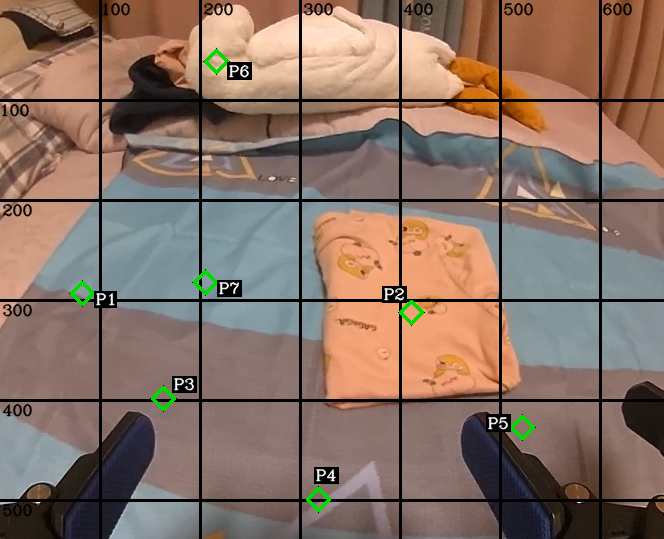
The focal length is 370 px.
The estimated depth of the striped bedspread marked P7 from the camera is 37.8 centimetres.
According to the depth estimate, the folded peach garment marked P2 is 32.3 centimetres from the camera.
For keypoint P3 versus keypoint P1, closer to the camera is keypoint P3.
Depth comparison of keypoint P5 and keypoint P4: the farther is keypoint P5.
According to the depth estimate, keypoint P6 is 51.7 centimetres from the camera.
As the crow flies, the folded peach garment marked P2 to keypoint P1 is 36.0 centimetres.
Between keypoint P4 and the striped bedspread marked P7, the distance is 25.2 centimetres.
